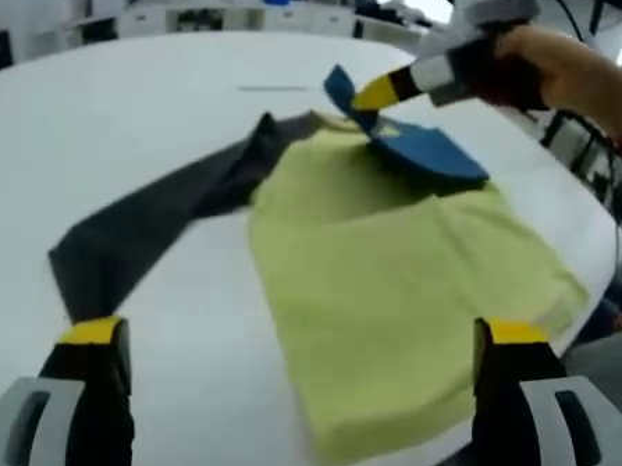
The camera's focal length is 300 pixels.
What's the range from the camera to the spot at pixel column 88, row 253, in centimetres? That's 19.6 centimetres.
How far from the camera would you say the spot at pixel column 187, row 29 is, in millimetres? Depth: 3538 millimetres.
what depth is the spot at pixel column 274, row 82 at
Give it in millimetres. 508 millimetres or so.
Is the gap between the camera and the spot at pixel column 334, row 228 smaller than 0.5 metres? yes
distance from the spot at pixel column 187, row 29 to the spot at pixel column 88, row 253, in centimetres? 493.4 centimetres
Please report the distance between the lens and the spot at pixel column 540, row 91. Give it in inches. Looks like 6.1 inches.
